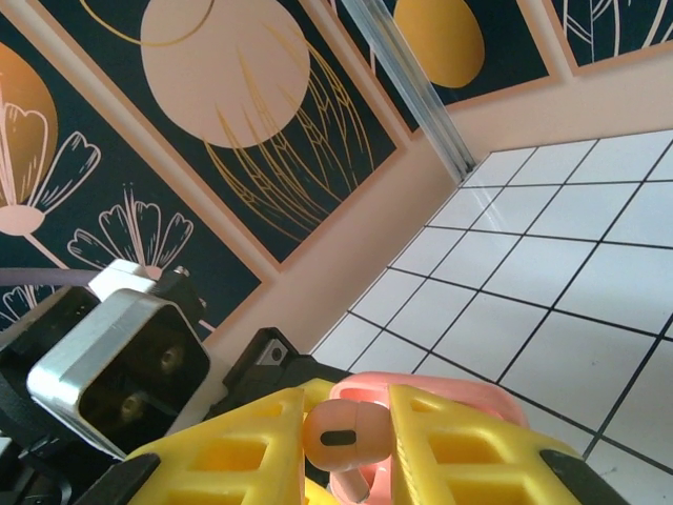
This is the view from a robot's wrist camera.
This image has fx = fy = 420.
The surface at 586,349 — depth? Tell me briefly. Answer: I'd say 37.1 centimetres.
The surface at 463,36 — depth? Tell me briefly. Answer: I'd say 62.9 centimetres.
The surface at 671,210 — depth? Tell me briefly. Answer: I'd say 42.3 centimetres.
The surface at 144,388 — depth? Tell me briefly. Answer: I'd say 13.1 centimetres.
